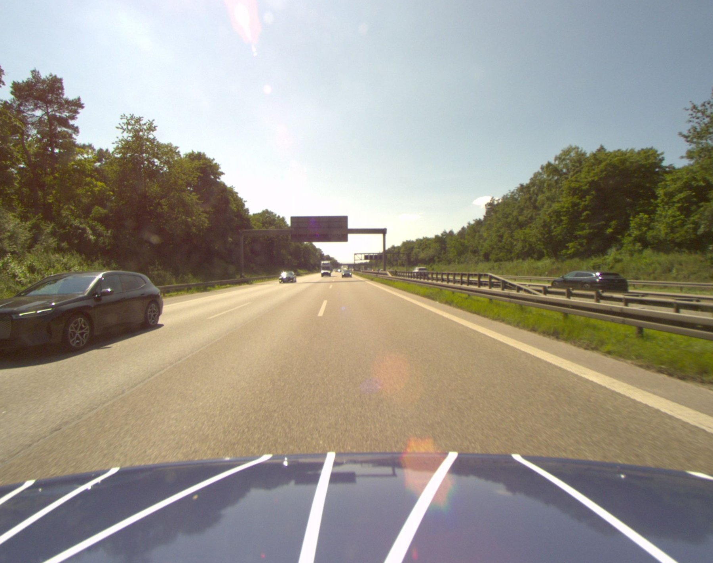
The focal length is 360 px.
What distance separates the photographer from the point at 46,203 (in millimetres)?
33906

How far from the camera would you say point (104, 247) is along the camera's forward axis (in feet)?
89.7

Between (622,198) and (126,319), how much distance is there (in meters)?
50.2

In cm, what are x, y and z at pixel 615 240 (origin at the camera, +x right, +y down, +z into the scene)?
(2909, -475, 4317)

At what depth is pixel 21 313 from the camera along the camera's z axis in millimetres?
6519

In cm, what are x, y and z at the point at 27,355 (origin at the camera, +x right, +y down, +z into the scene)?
(-710, 159, 726)

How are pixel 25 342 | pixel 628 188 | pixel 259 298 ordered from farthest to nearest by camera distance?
pixel 628 188, pixel 259 298, pixel 25 342

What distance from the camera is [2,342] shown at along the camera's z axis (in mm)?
6345

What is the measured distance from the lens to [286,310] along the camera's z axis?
14.8 m

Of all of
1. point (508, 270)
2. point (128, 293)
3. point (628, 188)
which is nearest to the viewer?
point (128, 293)

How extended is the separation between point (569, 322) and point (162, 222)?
36.9 m

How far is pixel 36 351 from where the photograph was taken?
6.46 m

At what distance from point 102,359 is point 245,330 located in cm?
369

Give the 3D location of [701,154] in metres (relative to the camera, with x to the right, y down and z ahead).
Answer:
(28.03, -10.43, 31.51)

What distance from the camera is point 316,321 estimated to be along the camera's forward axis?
11.4 m

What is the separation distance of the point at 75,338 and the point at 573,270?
49.7m

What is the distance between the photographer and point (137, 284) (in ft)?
31.7

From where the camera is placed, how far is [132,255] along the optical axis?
104 feet

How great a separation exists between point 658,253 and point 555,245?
15.9 meters

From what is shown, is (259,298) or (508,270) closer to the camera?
(259,298)

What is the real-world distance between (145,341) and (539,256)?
199 feet

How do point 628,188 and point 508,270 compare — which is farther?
point 508,270

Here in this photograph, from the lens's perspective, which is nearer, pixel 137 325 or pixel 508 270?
pixel 137 325
